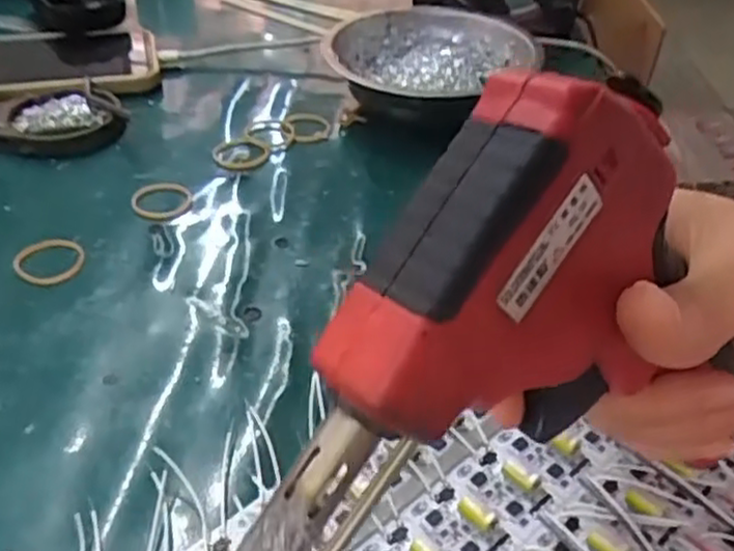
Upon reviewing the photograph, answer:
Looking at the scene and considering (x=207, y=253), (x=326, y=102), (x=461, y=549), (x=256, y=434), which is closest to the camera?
(x=461, y=549)

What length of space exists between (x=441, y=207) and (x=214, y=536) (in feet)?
0.47

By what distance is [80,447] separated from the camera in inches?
10.63

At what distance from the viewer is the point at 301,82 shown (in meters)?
0.54

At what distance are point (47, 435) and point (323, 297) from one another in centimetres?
12.5

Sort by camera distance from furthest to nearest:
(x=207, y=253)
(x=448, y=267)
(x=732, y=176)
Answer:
(x=732, y=176) > (x=207, y=253) > (x=448, y=267)

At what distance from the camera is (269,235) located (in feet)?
1.22

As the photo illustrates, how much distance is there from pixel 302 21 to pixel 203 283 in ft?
1.05

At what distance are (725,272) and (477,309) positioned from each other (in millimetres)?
69

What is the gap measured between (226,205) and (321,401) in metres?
0.14

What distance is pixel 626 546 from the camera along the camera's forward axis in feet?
0.78

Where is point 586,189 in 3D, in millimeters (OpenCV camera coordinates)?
(45, -18, 158)

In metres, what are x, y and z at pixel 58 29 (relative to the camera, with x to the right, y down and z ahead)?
(-0.224, -0.178, 0.549)

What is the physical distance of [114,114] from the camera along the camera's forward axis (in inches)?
17.59

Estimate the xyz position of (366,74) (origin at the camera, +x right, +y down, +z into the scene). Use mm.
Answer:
(0, -126, 477)

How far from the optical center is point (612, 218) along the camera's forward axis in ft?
0.56

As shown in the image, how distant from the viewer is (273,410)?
283 millimetres

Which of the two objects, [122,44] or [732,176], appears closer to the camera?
[122,44]

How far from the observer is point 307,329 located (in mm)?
317

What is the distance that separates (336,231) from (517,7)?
0.28 metres

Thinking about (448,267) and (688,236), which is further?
(688,236)

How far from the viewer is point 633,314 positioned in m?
0.17
